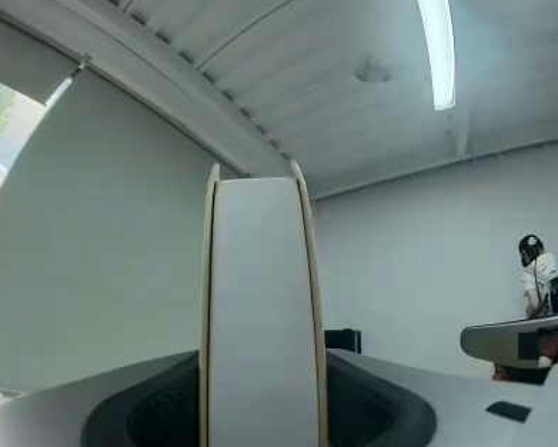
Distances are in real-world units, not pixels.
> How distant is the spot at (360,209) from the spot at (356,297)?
About 1.04 metres.
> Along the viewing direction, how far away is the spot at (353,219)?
The depth is 2.54 metres.
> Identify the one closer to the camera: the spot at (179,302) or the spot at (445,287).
The spot at (179,302) is closer.
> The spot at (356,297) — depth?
Close to 2.18 metres.
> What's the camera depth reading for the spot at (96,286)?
I'd estimate 0.83 metres.
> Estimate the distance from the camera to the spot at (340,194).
2.75 metres or so.
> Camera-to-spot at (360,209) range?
That's 2.53 metres.
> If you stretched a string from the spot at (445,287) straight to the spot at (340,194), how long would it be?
Estimated: 1.61 metres.
